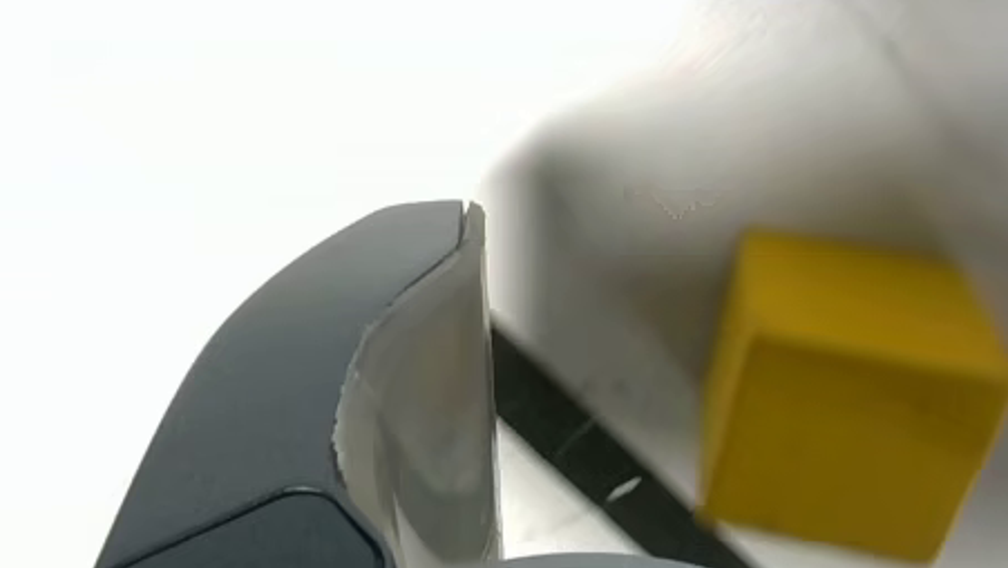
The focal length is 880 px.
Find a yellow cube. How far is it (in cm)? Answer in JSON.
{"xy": [861, 374], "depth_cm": 13.2}
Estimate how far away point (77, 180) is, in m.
0.20
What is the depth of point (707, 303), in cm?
17.7
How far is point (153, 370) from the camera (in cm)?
22.1
